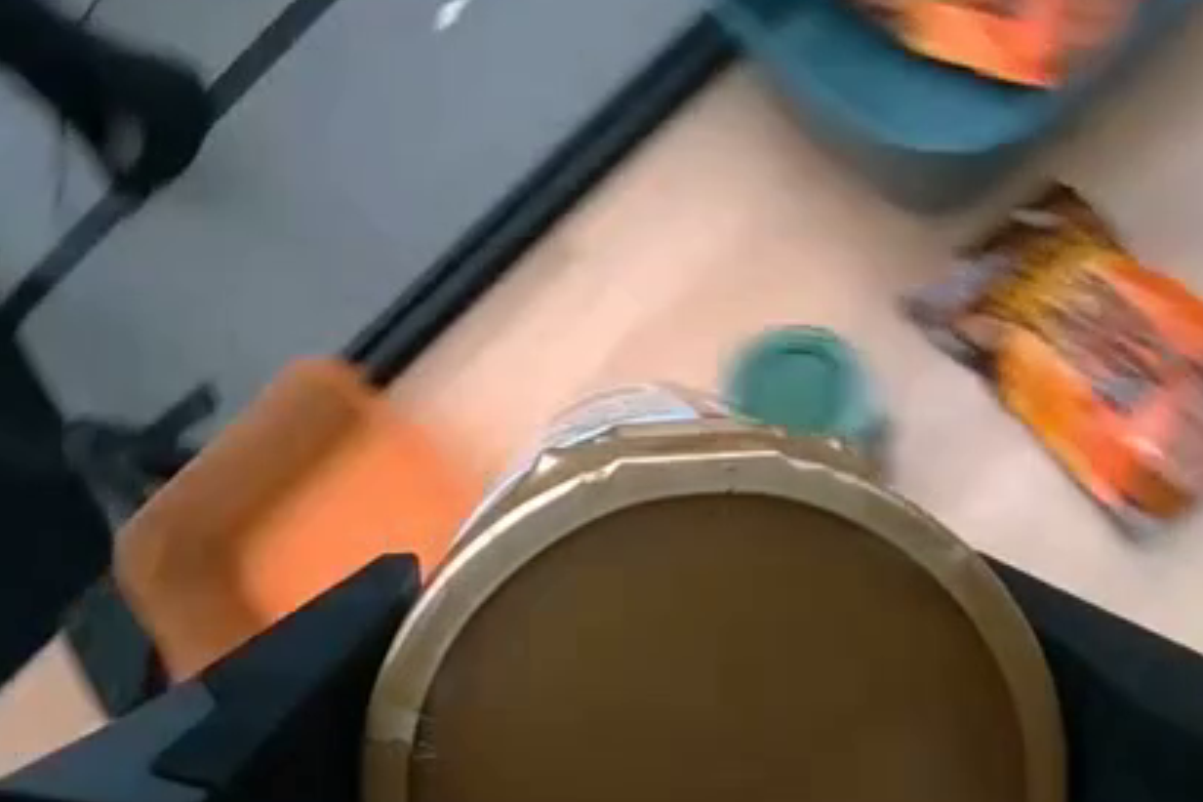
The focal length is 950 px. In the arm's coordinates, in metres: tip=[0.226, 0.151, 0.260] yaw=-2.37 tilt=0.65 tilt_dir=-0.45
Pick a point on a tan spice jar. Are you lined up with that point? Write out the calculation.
Tan spice jar: at (715, 686)
Going straight down, the gripper lands at: (671, 610)
Error right in the image: about 0.009 m
Error up in the image: about -0.008 m
Image right, in the arm's axes = (cos(yaw), sin(yaw)) = (cos(-2.37), sin(-2.37)) = (-0.717, -0.697)
Image up, in the arm's axes = (-sin(yaw), cos(yaw)) = (0.697, -0.717)
Move = error right * image right + error up * image up = 0.009 * (-0.717, -0.697) + (-0.008) * (0.697, -0.717) = (-0.012, -0.001) m
Target = tip + move = (0.226, 0.151) + (-0.012, -0.001) = (0.214, 0.150) m
Length of the move = sqrt((-0.012)^2 + (-0.001)^2) = 0.012 m
Lined up (within 0.02 m)? 0.012 < 0.02, so yes
